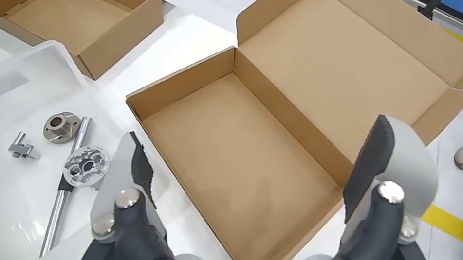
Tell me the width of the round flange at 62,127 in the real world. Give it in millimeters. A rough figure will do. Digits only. 47
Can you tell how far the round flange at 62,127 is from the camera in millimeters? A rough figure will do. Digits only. 354
